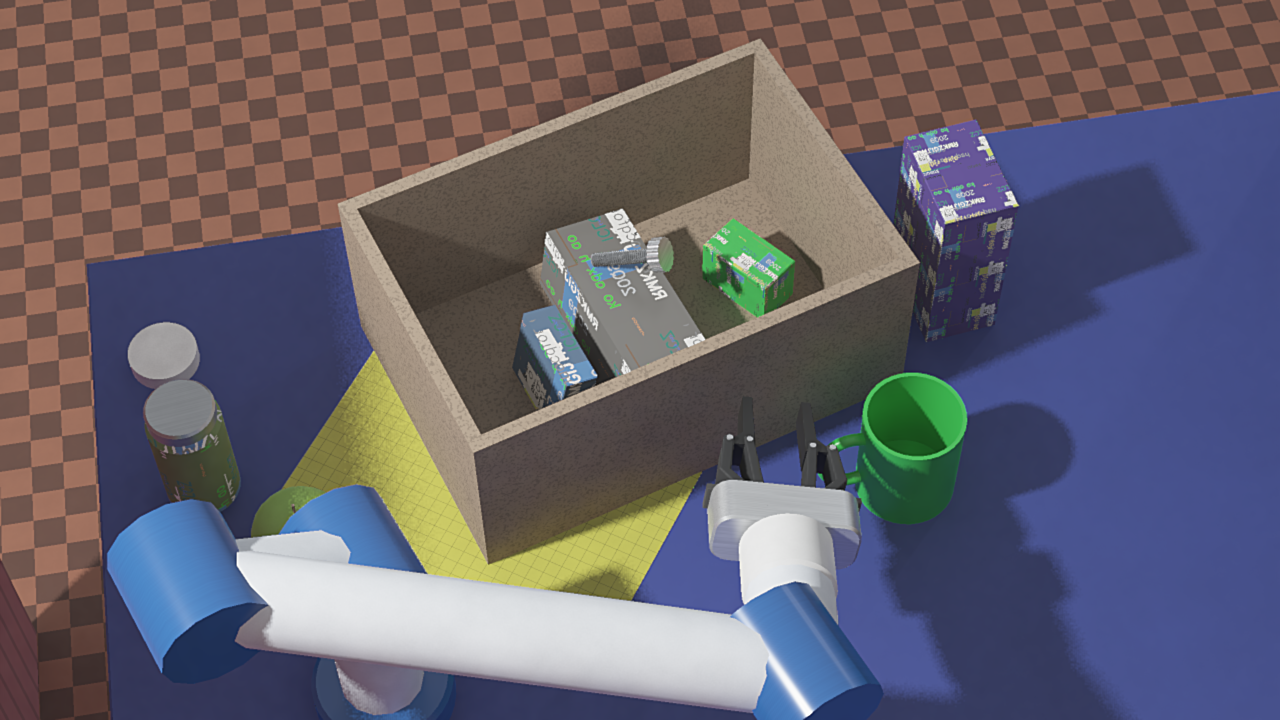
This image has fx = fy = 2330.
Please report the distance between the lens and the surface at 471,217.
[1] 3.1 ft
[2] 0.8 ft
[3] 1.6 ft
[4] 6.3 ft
4
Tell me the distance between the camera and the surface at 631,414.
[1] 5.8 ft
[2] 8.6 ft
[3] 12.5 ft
1
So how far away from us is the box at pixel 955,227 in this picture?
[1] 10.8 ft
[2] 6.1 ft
2
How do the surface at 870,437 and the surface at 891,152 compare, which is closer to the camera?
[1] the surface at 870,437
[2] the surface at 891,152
1
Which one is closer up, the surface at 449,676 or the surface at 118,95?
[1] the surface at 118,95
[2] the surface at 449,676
2
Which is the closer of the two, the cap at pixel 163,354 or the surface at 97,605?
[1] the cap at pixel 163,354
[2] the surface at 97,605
1
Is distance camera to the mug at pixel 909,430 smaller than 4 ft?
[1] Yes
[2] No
2
